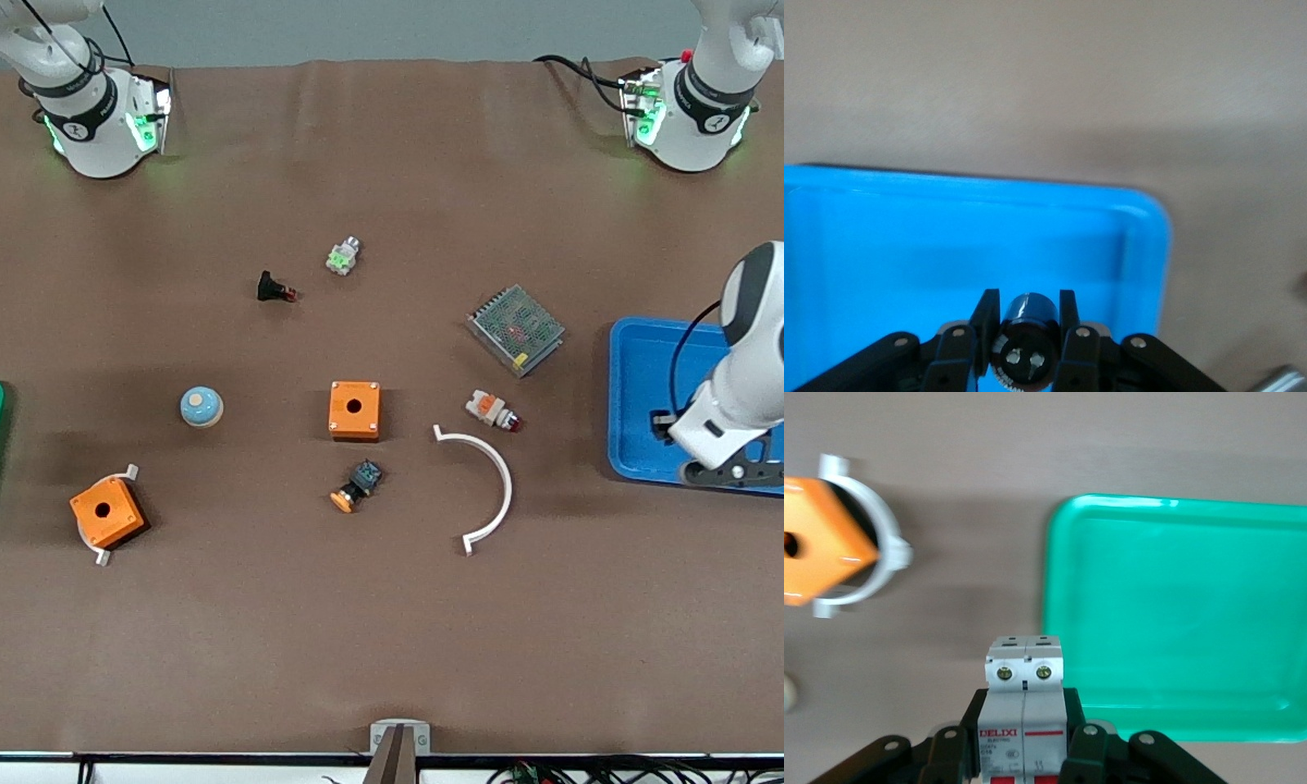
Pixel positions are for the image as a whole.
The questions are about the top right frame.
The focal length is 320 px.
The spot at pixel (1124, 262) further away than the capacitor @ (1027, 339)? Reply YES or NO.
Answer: YES
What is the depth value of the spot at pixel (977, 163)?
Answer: 256 mm
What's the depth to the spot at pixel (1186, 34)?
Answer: 231 mm
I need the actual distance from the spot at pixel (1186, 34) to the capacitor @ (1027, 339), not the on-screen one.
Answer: 234 mm
